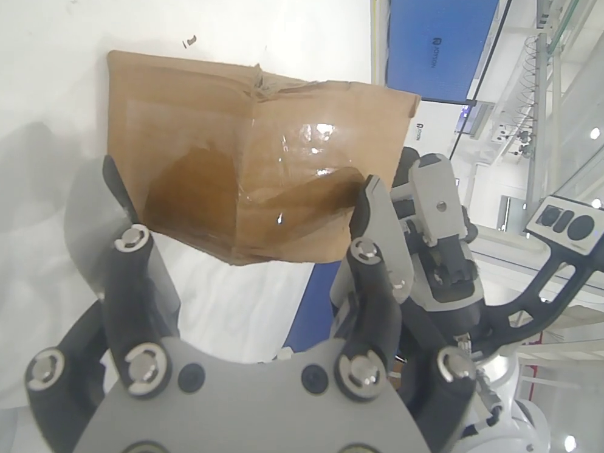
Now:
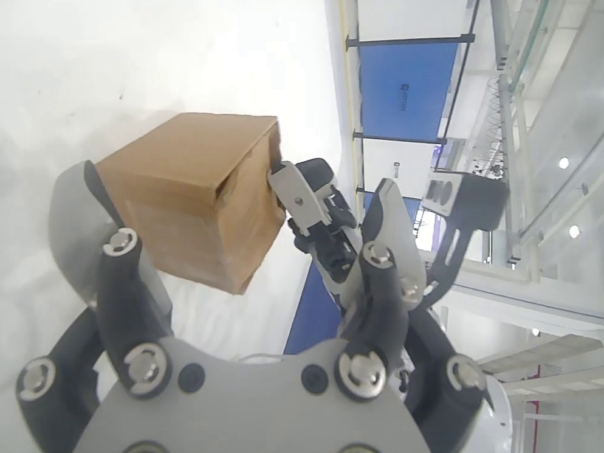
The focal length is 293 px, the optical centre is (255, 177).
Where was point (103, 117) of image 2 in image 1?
[114, 10]
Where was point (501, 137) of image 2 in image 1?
[533, 101]
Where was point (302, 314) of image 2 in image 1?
[319, 268]
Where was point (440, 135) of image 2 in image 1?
[470, 97]
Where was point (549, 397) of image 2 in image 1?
[548, 364]
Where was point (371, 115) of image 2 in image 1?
[397, 72]
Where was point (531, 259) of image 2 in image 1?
hidden
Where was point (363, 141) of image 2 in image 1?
hidden
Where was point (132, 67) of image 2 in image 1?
out of view
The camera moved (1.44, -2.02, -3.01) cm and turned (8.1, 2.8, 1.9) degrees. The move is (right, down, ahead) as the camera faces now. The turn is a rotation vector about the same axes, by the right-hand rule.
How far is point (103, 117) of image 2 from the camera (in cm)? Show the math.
Same point in image 1: (114, 10)
Lens distortion: small
With the camera's turn undone = (114, 10) rotated by (-8.1, -2.8, -1.9) degrees = (101, 62)
Disparity in y = 62 − 117 = -55 px
Pixels from centre = 62 − 177 = -115 px
Depth = (focal length × move down − pixels from centre × move ahead) / disparity = (293 × (-2.02) − (-115) × (-3.01)) / (-55) = (-591.86 − 346.15) / (-55) = -938.01 / (-55) = 17.1 cm
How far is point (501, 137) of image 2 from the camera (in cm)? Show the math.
Same point in image 1: (533, 101)
Lens distortion: too large to triangulate
Estimated depth ≈ 519.4 cm
